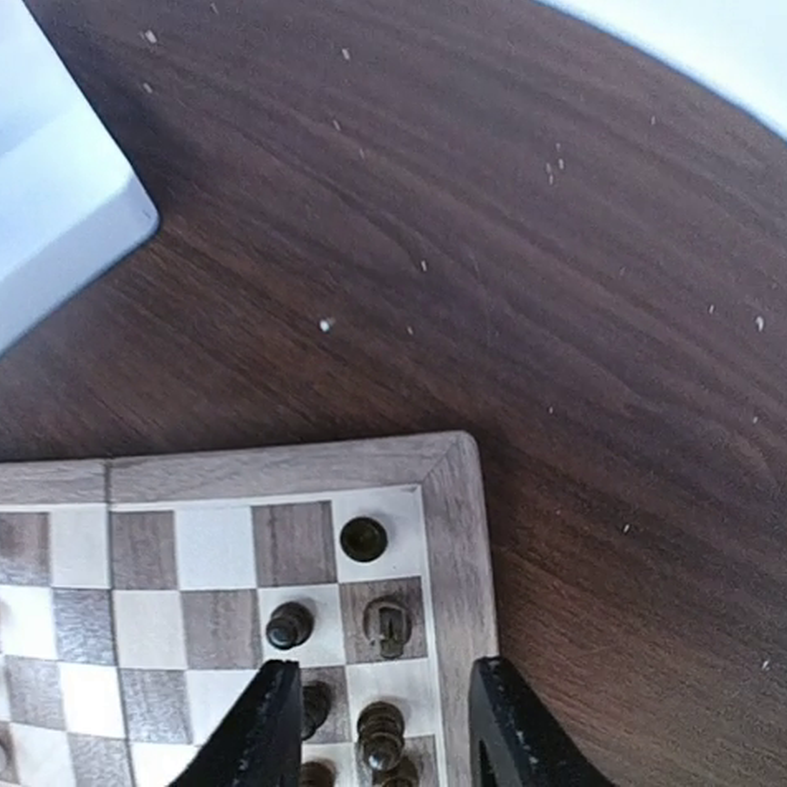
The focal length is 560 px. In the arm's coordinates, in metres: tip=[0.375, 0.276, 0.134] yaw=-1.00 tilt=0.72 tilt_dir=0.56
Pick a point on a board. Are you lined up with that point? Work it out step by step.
Board: pixel (134, 576)
Going straight down, the gripper lands at: (383, 626)
Error right in the image ≈ -0.094 m
Error up in the image ≈ 0.015 m
Image right, in the arm's axes = (cos(yaw), sin(yaw)) = (cos(-1.00), sin(-1.00)) = (0.540, -0.841)
Image up, in the arm's axes = (-sin(yaw), cos(yaw)) = (0.841, 0.540)
Move = error right * image right + error up * image up = -0.094 * (0.540, -0.841) + 0.015 * (0.841, 0.540) = (-0.038, 0.087) m
Goal = tip + move = (0.375, 0.276) + (-0.038, 0.087) = (0.337, 0.363) m
Length of the move = sqrt((-0.038)^2 + 0.087^2) = 0.095 m
Lined up (within 0.02 m)? 0.095 >= 0.02, so no
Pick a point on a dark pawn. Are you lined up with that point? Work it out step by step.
Dark pawn: pixel (290, 625)
Going straight down, the gripper lands at: (383, 626)
Error right in the image ≈ -0.032 m
Error up in the image ≈ 0.000 m
Image right, in the arm's axes = (cos(yaw), sin(yaw)) = (cos(-1.00), sin(-1.00)) = (0.540, -0.841)
Image up, in the arm's axes = (-sin(yaw), cos(yaw)) = (0.841, 0.540)
Move = error right * image right + error up * image up = -0.032 * (0.540, -0.841) + 0.000 * (0.841, 0.540) = (-0.017, 0.027) m
Goal = tip + move = (0.375, 0.276) + (-0.017, 0.027) = (0.358, 0.303) m
Length of the move = sqrt((-0.017)^2 + 0.027^2) = 0.032 m
Lined up (within 0.02 m)? 0.032 >= 0.02, so no
